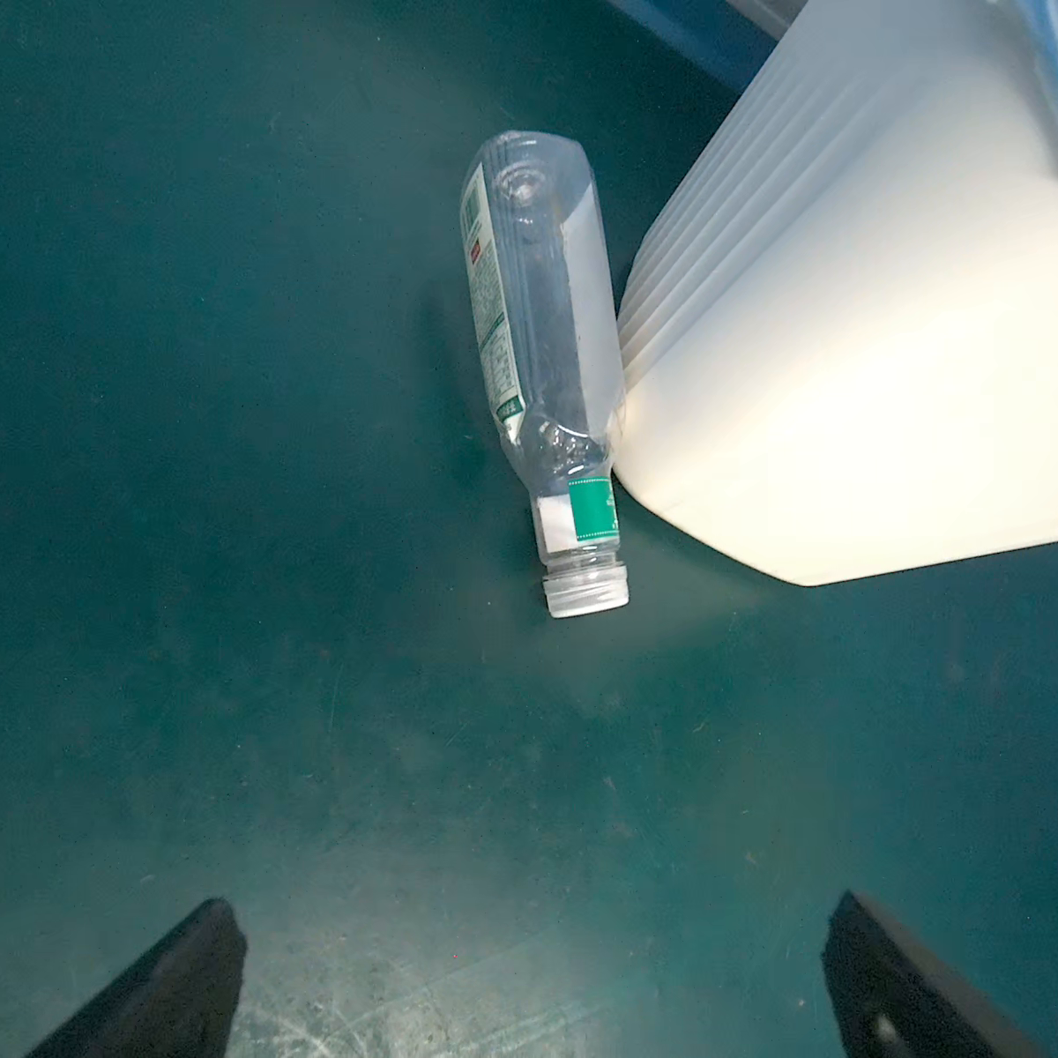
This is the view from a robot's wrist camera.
How much jaw opening does the white-capped bottle @ (533, 236) require?
~0.065 metres.
